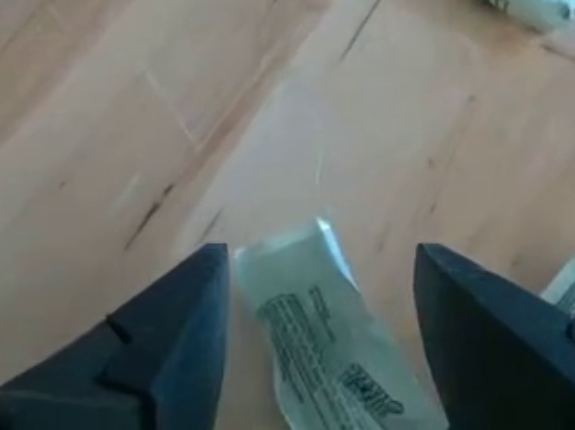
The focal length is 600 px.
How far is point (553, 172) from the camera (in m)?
0.144
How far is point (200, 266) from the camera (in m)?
0.095
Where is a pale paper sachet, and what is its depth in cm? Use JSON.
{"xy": [368, 425], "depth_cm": 10.9}
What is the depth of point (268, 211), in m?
0.132
